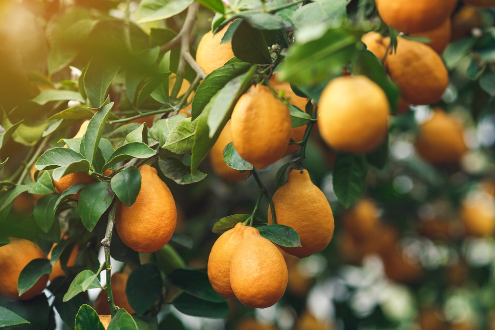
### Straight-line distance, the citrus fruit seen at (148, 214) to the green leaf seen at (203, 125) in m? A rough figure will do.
0.13

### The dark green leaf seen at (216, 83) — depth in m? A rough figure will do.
0.67

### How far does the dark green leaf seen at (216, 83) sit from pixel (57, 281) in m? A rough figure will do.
0.35

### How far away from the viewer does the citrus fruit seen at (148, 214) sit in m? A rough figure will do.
0.70

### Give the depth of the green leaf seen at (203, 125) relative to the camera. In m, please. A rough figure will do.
0.64

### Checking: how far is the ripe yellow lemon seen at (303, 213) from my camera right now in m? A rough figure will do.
0.72

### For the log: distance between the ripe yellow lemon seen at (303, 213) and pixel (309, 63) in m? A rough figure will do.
0.23

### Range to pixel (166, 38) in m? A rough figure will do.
0.89

